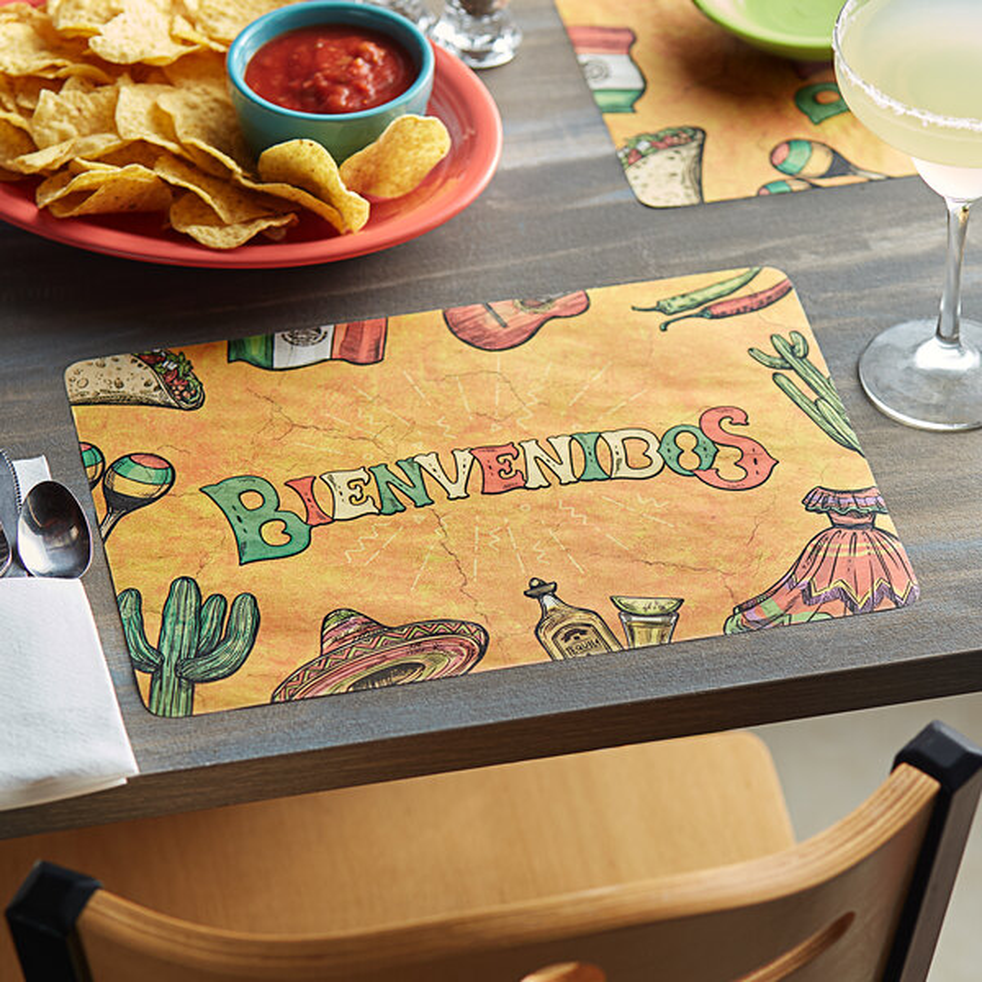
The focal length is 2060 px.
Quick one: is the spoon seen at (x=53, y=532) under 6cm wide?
Yes.

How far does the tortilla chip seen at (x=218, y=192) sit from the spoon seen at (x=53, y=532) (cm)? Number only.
22.0

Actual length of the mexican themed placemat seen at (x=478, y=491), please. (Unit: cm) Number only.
38.0

